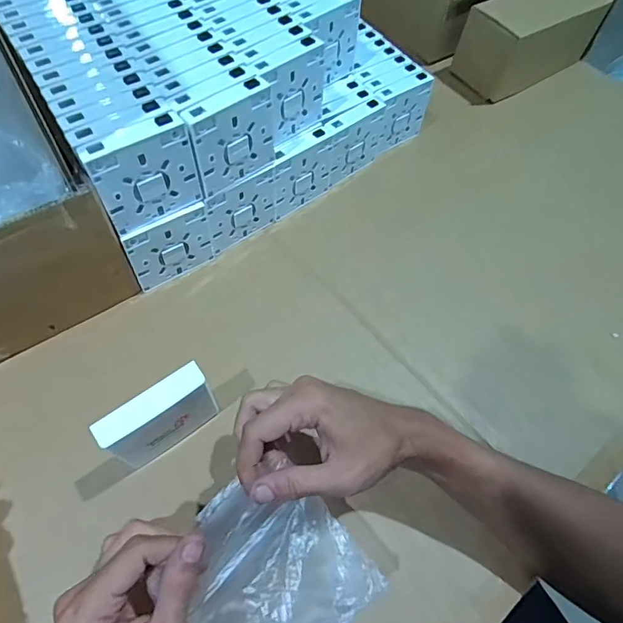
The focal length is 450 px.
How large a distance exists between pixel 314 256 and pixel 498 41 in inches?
16.53

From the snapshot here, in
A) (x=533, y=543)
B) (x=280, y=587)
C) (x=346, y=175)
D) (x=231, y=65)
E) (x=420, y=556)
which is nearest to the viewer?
(x=280, y=587)

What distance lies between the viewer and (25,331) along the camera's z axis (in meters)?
0.423

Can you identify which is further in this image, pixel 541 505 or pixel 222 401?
pixel 222 401

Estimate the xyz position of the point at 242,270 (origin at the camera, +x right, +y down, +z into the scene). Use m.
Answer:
(-0.076, -0.046, 0.493)

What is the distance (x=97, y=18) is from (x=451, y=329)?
18.43 inches

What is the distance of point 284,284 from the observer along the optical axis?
49.4cm

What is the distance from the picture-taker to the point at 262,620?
29.4cm

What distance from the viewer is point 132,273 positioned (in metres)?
0.455

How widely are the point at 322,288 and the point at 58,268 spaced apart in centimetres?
25.7

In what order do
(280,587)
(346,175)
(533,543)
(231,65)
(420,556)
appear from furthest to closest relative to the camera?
(346,175)
(231,65)
(420,556)
(533,543)
(280,587)

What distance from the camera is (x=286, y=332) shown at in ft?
1.536

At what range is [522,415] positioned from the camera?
0.440 meters

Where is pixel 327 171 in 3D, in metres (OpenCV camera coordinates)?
(0.019, -0.172, 0.547)

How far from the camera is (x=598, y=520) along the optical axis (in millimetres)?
319

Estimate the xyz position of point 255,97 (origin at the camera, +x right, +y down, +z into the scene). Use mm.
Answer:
(-50, -191, 398)

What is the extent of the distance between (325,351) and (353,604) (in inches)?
8.85

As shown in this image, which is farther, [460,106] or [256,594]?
[460,106]

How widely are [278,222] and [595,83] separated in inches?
22.99

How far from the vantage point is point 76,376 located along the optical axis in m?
0.434

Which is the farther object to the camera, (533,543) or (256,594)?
(533,543)

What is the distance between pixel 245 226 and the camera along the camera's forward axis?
0.517 m

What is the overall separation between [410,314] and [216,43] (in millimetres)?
330
